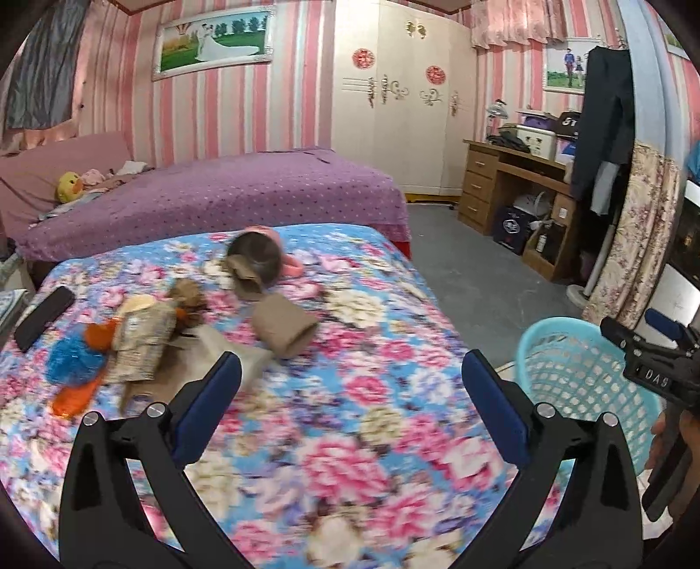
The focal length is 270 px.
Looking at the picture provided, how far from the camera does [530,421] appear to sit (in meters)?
0.058

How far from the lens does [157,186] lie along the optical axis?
42.68 inches

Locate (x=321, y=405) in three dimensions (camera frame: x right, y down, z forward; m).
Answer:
(-0.022, 0.101, 0.198)

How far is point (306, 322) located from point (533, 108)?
264.6 cm

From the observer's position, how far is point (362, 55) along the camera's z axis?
1772 millimetres

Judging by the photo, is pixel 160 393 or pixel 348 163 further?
pixel 348 163

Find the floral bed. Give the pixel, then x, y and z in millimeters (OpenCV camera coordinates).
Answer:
[350, 394], at (1, 95, 208)

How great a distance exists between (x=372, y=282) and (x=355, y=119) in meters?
2.229

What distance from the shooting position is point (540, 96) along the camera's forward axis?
1.497 meters

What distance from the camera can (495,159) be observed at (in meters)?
1.683

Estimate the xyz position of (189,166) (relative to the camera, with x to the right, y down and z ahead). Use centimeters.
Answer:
(-127.5, -89.7, 174.9)

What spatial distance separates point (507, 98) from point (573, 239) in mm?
1627

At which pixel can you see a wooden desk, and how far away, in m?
[516,193], 1.788 m

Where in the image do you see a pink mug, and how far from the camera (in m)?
[263, 258], 0.335 m

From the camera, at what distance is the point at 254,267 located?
1.097 ft

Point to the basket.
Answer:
(578, 385)

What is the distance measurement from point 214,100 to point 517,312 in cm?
311.5

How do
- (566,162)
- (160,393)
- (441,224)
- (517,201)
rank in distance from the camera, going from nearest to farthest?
1. (160,393)
2. (566,162)
3. (517,201)
4. (441,224)

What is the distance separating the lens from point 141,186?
116.4cm

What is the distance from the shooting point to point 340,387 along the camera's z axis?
21.5 centimetres

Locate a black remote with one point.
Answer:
(44, 317)

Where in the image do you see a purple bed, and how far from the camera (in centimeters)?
(219, 193), 91.2 centimeters

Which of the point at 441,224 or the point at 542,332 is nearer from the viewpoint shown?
the point at 542,332
